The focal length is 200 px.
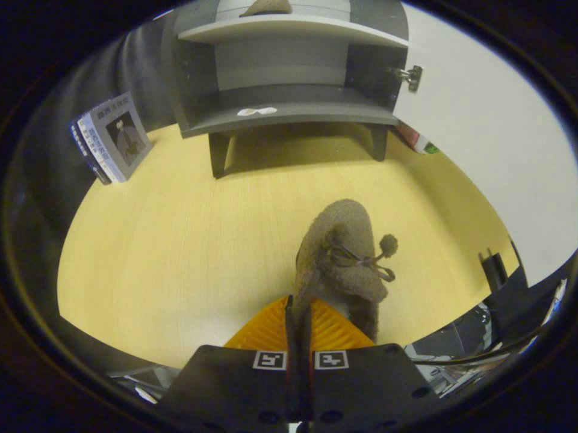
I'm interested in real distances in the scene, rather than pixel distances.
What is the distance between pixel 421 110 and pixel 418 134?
0.207 metres

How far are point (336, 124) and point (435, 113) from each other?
0.985 ft

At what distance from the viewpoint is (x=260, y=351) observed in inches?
2.63

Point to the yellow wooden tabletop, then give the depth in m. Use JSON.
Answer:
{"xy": [182, 240], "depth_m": 0.254}

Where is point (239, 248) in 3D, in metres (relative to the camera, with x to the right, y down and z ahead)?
(-0.064, 0.047, 0.247)

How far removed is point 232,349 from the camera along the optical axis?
0.220ft

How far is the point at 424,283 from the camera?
20.2 cm

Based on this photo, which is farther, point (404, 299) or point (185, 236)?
point (185, 236)

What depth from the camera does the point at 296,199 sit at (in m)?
0.292

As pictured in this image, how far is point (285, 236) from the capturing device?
25.6 centimetres

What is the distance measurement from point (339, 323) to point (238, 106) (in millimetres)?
335

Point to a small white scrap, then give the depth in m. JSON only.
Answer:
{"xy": [253, 111], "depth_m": 0.235}

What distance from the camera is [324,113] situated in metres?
0.233

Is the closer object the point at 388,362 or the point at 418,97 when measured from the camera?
the point at 388,362

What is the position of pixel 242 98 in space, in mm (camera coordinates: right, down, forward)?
(-86, -242, 288)

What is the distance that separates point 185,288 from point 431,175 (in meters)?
0.496

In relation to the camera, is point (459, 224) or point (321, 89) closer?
point (459, 224)

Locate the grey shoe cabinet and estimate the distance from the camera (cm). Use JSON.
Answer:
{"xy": [287, 90], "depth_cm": 32.4}

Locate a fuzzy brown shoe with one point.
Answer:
(345, 252)

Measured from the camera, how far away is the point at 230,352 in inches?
2.52

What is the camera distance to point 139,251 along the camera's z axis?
241mm
